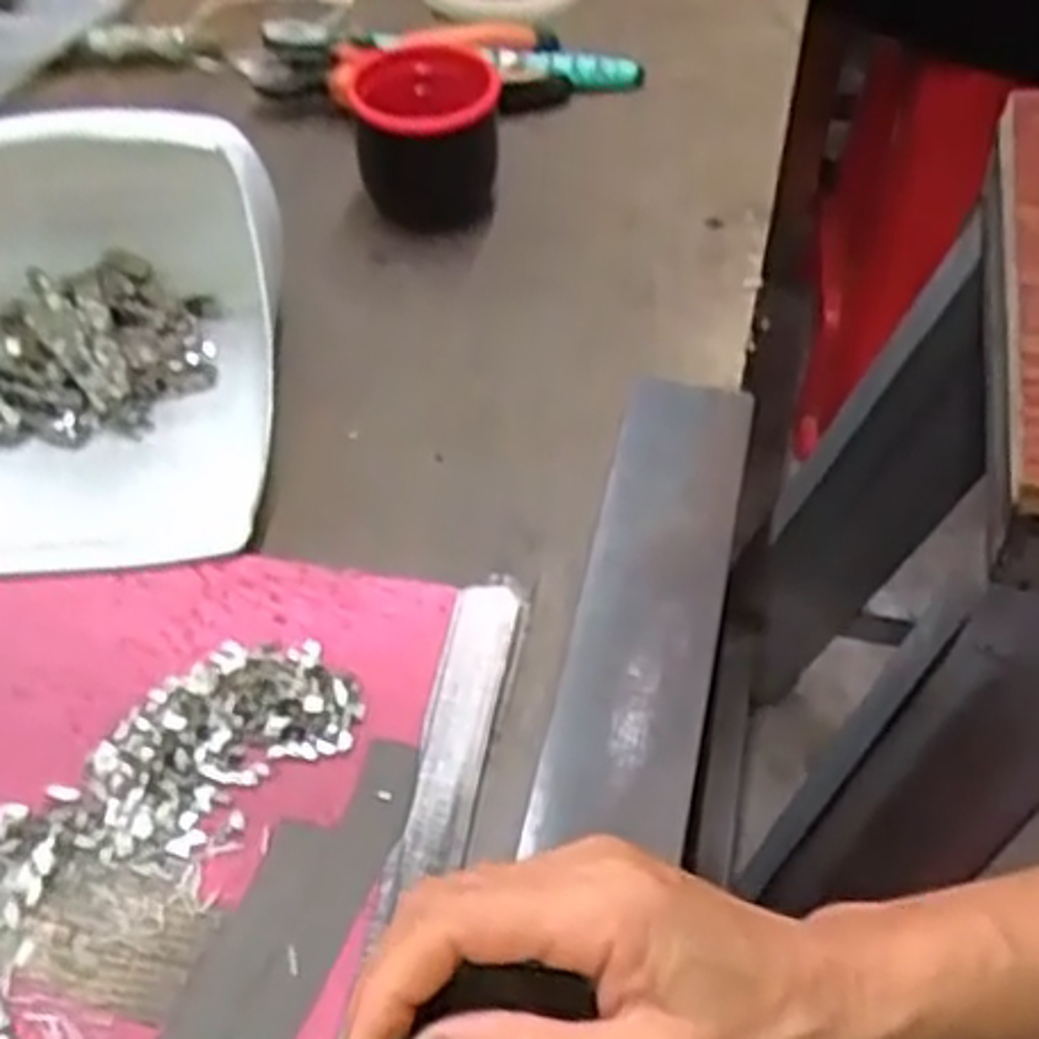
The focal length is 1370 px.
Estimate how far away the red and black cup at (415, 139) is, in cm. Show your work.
Edges: (431, 44), (431, 234)
Actual size ~ 8.6 cm
Apparent size = 234 - 44 = 190 px
Distance = focal length * actual size / apparent size = 1370 * 8.6 / 190 = 62.0 cm
